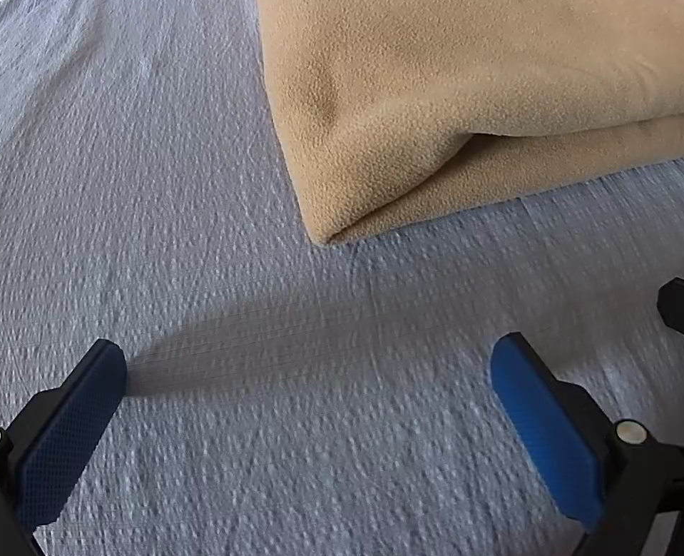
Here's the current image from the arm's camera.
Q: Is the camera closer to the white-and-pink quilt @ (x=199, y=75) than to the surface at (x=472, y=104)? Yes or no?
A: White-and-pink quilt not visible.
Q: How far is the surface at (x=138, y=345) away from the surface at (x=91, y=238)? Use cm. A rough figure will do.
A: ~5 centimeters.
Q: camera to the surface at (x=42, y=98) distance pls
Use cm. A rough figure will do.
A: ~17 centimeters.
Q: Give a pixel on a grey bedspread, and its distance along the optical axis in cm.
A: (x=40, y=181), 15 centimeters
